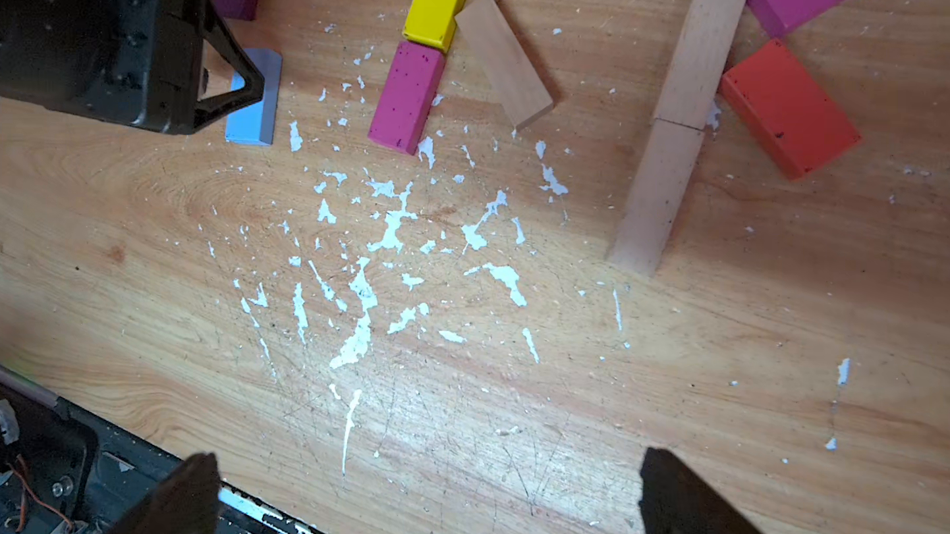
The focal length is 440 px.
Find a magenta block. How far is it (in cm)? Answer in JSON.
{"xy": [416, 70], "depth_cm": 27.3}
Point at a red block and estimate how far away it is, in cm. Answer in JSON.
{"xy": [802, 128], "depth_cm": 21.5}
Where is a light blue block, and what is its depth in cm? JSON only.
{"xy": [249, 125], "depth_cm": 31.1}
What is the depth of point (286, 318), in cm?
30.4
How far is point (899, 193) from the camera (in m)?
0.215
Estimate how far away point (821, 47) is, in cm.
22.8
